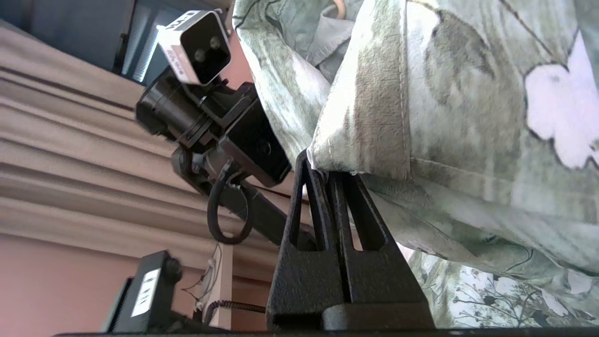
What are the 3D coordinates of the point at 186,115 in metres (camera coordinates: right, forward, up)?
(-0.097, 0.261, 0.047)

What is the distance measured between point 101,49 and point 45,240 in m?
1.040

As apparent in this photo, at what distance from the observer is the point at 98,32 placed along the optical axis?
1.481 meters

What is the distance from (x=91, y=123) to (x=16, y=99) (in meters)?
0.273

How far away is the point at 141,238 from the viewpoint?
68.48 inches

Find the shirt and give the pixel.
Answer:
[444,117]

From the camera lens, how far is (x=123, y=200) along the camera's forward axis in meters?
1.633

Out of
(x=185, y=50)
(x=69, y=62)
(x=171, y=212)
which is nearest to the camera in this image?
(x=185, y=50)

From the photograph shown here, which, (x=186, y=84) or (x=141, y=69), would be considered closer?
(x=186, y=84)

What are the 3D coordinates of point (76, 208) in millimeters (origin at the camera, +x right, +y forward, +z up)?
(-1175, 1592, -201)

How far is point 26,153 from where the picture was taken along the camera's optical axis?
1.383m

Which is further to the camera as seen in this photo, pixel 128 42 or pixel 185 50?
pixel 128 42

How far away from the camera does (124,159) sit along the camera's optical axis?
1.499 m

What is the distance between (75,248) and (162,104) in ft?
6.105

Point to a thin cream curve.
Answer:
(340,9)

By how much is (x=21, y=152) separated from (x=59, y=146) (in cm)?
18.2

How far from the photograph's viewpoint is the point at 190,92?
25.3 cm

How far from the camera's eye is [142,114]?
10.49 inches

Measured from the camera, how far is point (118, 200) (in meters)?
1.624
